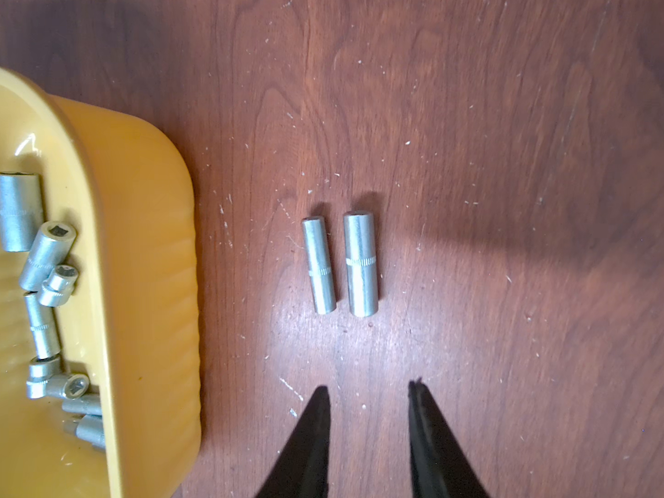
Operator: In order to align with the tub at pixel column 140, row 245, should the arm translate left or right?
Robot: left
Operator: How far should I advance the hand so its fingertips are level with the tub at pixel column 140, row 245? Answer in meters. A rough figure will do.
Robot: 0.06 m
